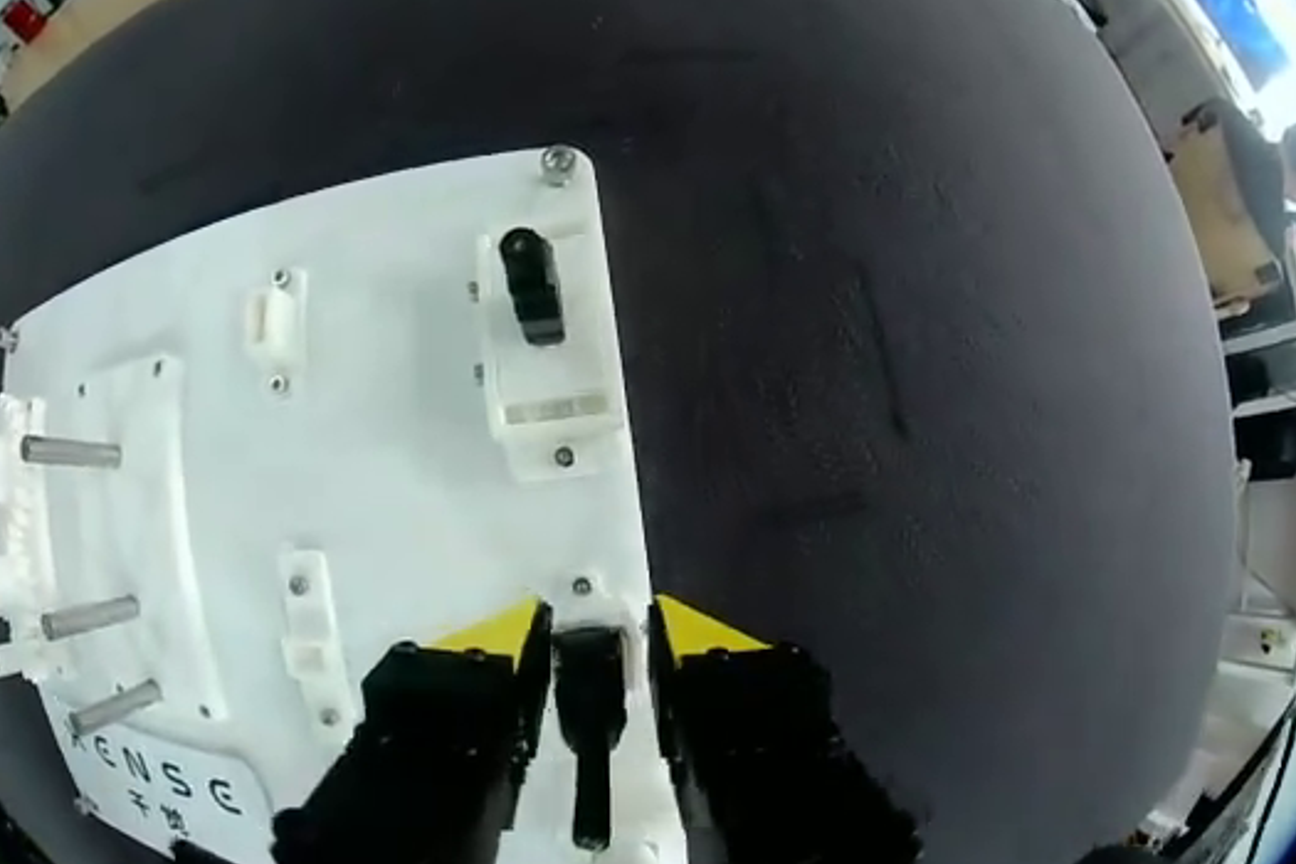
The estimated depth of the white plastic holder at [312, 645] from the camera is 4.5in.
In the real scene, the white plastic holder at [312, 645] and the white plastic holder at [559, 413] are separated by 3.7in, point to point.
